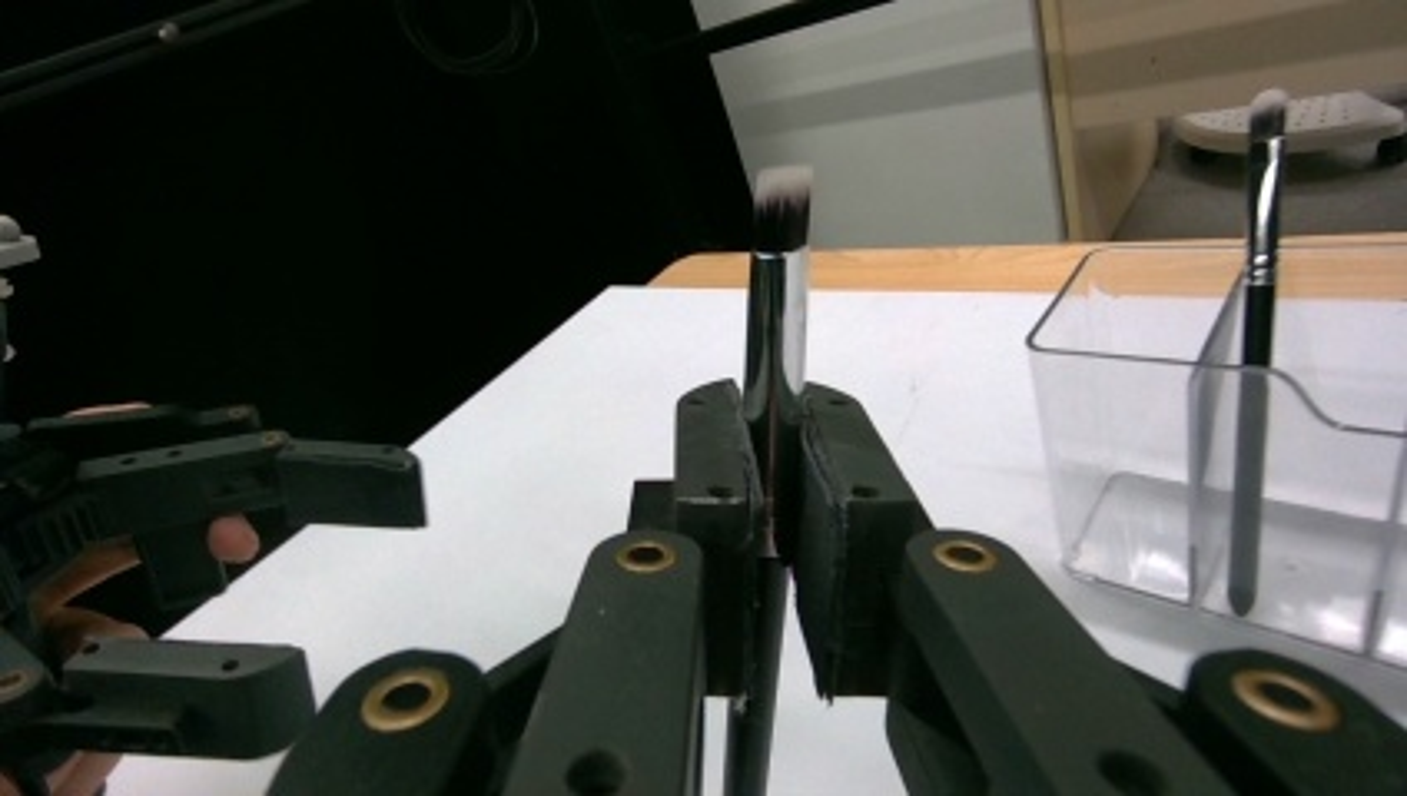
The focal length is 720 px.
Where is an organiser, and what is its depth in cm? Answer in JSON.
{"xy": [1146, 386], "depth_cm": 19.3}
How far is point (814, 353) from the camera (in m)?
0.450
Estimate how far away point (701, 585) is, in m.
0.067
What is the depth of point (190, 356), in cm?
110.9
